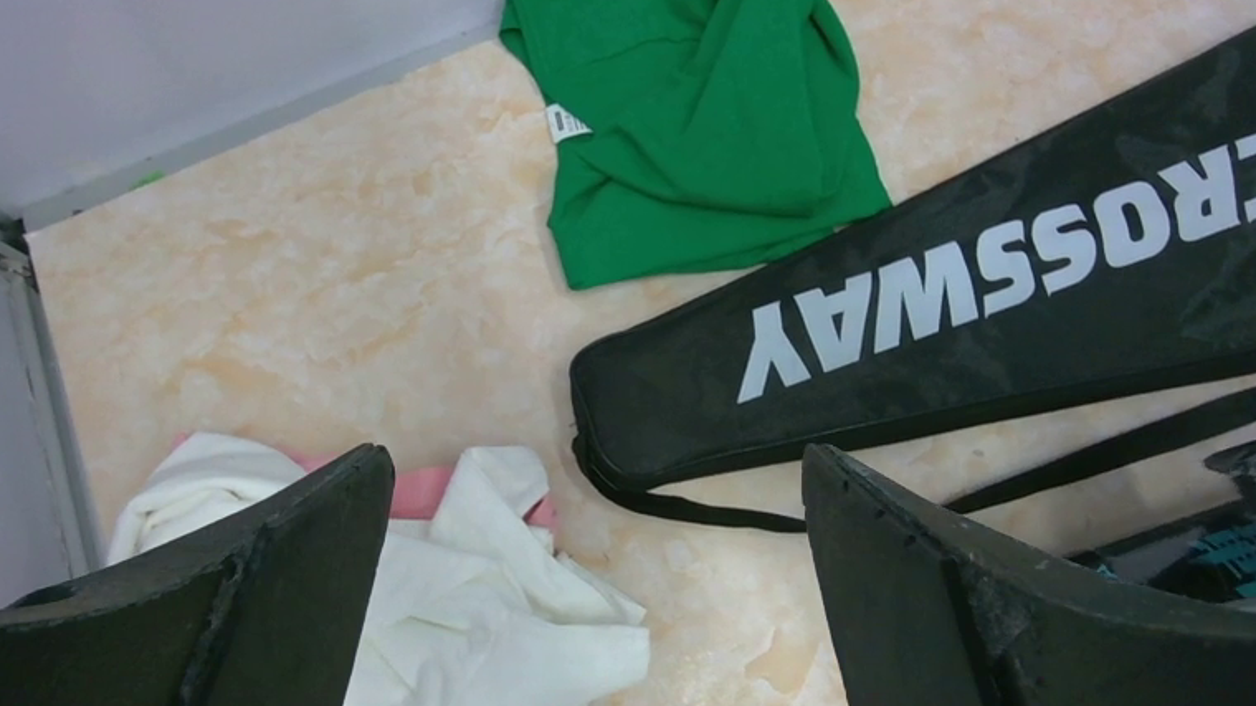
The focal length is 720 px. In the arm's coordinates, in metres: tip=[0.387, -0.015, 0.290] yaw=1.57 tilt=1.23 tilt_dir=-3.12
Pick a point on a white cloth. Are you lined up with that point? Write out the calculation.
White cloth: pixel (506, 637)
Spot straight below the gripper: (627, 577)
Error right in the picture ≈ -0.058 m
Error up in the picture ≈ -0.032 m
Picture right, in the arm's axes = (cos(yaw), sin(yaw)) = (cos(1.57), sin(1.57)) = (0.001, 1.000)
Picture up, in the arm's axes = (-sin(yaw), cos(yaw)) = (-1.000, 0.001)
Move = error right × picture right + error up × picture up = -0.058 × (0.001, 1.000) + (-0.032) × (-1.000, 0.001) = (0.032, -0.058) m
Target = tip + move = (0.387, -0.015) + (0.032, -0.058) = (0.419, -0.073) m
Length of the move = √(0.032² + (-0.058)²) = 0.066 m
Lined up (within 0.02 m)? 0.066 ≥ 0.02, so no
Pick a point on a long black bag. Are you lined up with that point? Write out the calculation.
Long black bag: pixel (1065, 281)
Spot straight below the gripper: (627, 577)
Error right in the picture ≈ 0.266 m
Error up in the picture ≈ 0.166 m
Picture right, in the arm's axes = (cos(yaw), sin(yaw)) = (cos(1.57), sin(1.57)) = (0.001, 1.000)
Picture up, in the arm's axes = (-sin(yaw), cos(yaw)) = (-1.000, 0.001)
Move = error right × picture right + error up × picture up = 0.266 × (0.001, 1.000) + 0.166 × (-1.000, 0.001) = (-0.166, 0.266) m
Target = tip + move = (0.387, -0.015) + (-0.166, 0.266) = (0.221, 0.251) m
Length of the move = √((-0.166)² + 0.266²) = 0.314 m
Lined up (within 0.02 m)? 0.314 ≥ 0.02, so no
